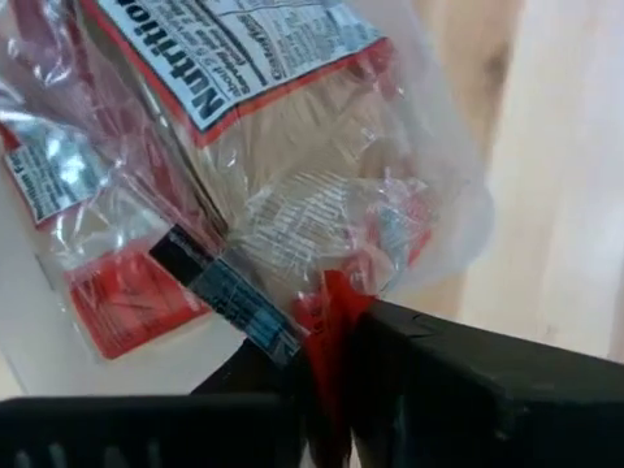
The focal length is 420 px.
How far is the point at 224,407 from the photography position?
0.04 m

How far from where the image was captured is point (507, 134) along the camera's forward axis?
22.6 cm

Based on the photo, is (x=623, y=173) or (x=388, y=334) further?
(x=623, y=173)

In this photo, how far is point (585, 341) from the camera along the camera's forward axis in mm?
238

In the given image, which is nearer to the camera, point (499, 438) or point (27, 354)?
point (499, 438)

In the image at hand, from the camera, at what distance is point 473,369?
51mm

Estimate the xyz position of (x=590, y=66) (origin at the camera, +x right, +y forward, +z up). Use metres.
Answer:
(0.145, 0.232, 0.088)

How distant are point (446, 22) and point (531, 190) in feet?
0.32

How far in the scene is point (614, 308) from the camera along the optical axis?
23.9 centimetres

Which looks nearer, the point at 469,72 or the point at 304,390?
the point at 304,390

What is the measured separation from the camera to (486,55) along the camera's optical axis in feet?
0.73

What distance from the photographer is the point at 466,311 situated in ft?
0.74

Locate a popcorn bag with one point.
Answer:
[287, 195]

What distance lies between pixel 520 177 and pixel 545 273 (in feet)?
0.17

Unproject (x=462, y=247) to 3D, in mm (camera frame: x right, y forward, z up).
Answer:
(77, 223, -7)

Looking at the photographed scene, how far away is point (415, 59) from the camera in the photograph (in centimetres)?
21.4

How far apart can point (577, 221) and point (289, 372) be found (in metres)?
0.23

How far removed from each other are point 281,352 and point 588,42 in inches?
9.85
